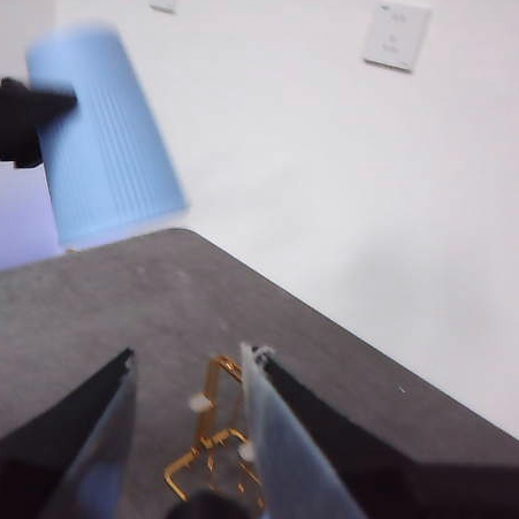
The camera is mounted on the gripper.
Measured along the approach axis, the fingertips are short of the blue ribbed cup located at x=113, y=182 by 0.142 m.
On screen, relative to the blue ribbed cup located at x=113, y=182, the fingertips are lower.
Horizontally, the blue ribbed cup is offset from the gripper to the left.
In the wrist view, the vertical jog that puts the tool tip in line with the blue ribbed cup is 0.015 m up.
